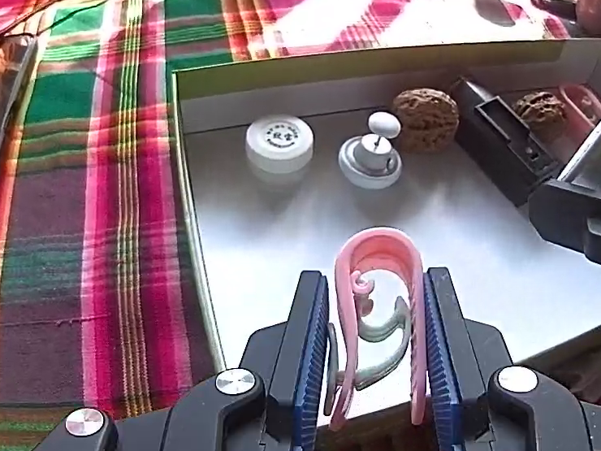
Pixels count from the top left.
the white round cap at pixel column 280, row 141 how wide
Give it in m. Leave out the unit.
0.026
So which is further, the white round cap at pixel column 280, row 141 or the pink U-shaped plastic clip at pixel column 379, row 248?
white round cap
